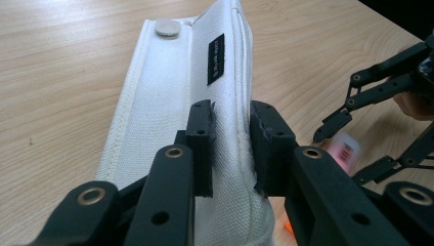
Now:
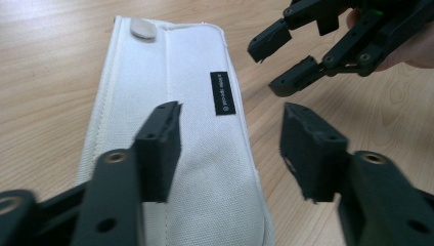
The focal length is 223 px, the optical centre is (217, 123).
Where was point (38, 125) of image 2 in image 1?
[87, 116]
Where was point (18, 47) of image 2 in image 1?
[71, 46]
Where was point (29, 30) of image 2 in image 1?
[79, 31]
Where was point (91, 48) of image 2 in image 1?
[132, 48]
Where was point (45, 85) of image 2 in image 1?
[93, 80]
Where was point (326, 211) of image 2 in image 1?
hidden
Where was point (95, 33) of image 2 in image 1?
[135, 34]
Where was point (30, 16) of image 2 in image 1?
[80, 19]
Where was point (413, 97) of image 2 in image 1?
out of view
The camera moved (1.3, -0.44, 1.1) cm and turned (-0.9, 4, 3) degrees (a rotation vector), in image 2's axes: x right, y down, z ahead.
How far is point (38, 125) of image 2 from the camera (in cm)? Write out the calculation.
Match in image 1: (87, 116)
Lens distortion: small
Without the rotation = (87, 116) rotated by (0.9, -4, -3) degrees = (65, 120)
Parallax in x = 65 - 38 = 27 px
Pixels from centre = 65 - 217 = -152 px
Depth = (focal length × move right - pixels from centre × move ahead) / parallax = (223 × 1.3 - (-152) × 1.1) / 27 = (289.9 - (-167.2)) / 27 = 457.1 / 27 = 16.9 cm
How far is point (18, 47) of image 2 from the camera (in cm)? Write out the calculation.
Match in image 1: (71, 46)
Lens distortion: small
Without the rotation = (71, 46) rotated by (0.9, -4, -3) degrees = (43, 47)
Parallax in x = 43 - 18 = 25 px
Pixels from centre = 43 - 217 = -174 px
Depth = (focal length × move right - pixels from centre × move ahead) / parallax = (223 × 1.3 - (-174) × 1.1) / 25 = (289.9 - (-191.4)) / 25 = 481.3 / 25 = 19.3 cm
